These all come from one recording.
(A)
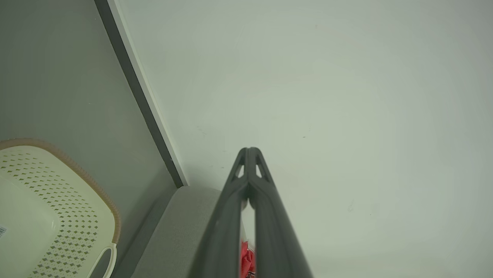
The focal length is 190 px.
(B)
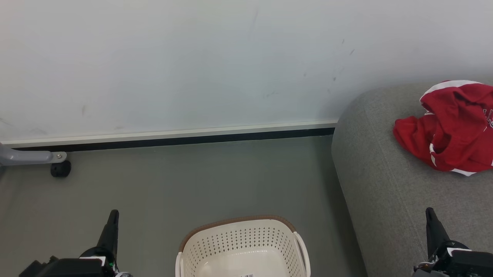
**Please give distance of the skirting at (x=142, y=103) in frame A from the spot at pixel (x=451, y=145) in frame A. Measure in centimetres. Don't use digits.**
one hundred five centimetres

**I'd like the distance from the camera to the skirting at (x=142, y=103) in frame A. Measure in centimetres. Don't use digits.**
sixty-six centimetres

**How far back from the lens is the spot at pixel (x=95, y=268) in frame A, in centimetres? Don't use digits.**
thirty-seven centimetres

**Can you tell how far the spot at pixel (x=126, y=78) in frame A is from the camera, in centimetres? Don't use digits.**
sixty-one centimetres

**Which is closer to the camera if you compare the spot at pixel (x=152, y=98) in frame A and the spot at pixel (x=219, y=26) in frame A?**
the spot at pixel (x=219, y=26) in frame A

